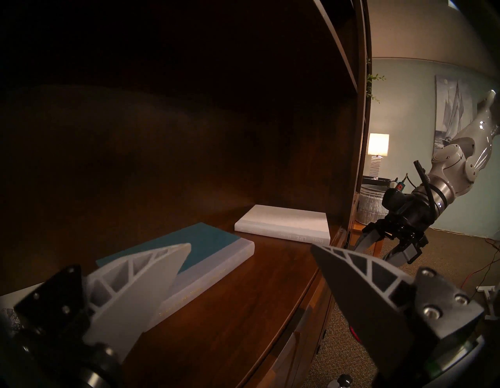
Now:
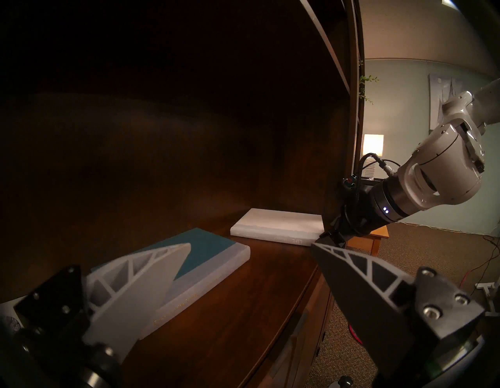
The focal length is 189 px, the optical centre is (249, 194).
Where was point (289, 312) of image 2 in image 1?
[293, 307]
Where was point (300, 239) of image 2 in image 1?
[304, 236]
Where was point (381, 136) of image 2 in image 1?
[387, 136]
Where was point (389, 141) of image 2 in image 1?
[395, 141]
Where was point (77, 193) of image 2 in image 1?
[83, 185]
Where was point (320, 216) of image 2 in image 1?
[324, 214]
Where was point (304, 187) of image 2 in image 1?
[309, 184]
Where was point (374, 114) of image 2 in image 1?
[380, 113]
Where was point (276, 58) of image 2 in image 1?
[285, 54]
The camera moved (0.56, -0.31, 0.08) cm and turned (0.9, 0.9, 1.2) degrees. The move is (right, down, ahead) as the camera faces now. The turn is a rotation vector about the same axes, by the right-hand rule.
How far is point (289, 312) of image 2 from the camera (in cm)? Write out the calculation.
Same point in image 1: (293, 307)
Lens distortion: too large to triangulate
Estimated depth ≈ 25.7 cm
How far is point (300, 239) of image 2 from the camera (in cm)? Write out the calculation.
Same point in image 1: (304, 236)
Lens distortion: small
Without the rotation = (304, 236) rotated by (-0.9, -0.9, -1.2) degrees = (302, 238)
Shift in x = 302 - 300 = 2 px, too small to triangulate
Estimated depth ≈ 44.7 cm
